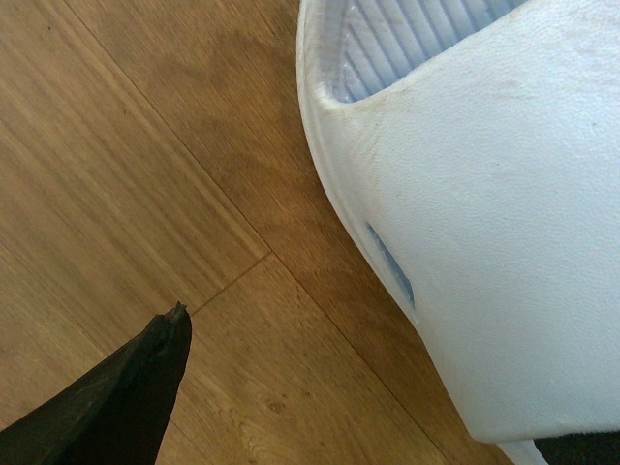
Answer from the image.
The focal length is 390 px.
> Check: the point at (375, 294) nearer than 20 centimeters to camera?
yep
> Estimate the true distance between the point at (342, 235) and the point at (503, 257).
My estimate is 72 millimeters.
